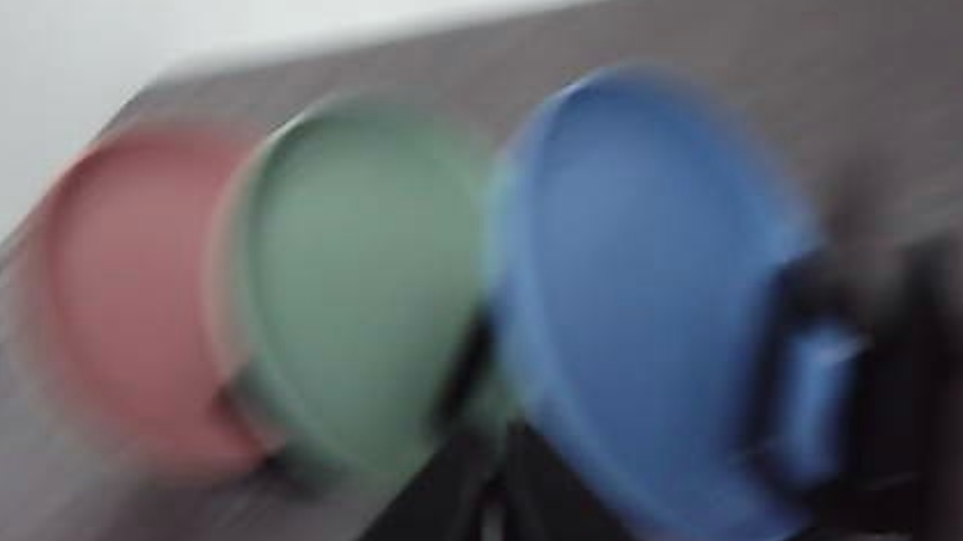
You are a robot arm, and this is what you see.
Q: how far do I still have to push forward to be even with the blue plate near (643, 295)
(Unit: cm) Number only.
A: 29.4
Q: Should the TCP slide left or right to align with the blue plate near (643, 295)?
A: right
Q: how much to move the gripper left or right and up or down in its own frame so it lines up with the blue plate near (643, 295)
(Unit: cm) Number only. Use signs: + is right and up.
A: 6.6, -12.1
